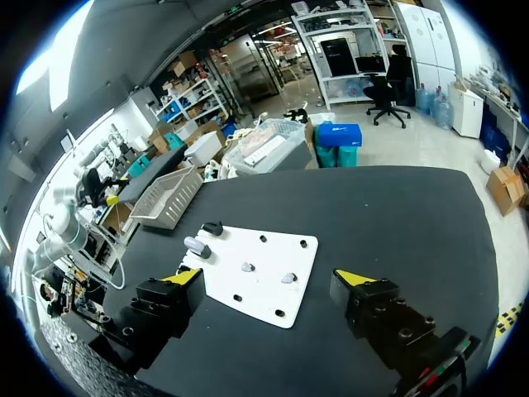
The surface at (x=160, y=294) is 22 centimeters above the tabletop.
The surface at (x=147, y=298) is 22 centimeters above the tabletop.
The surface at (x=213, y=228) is 3 centimeters above the tabletop.
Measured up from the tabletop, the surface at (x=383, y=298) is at 18 centimeters.
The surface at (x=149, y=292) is 22 centimeters above the tabletop.
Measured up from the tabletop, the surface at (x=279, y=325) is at 0 centimeters.
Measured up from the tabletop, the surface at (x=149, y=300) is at 22 centimeters.
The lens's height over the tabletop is 26 centimeters.
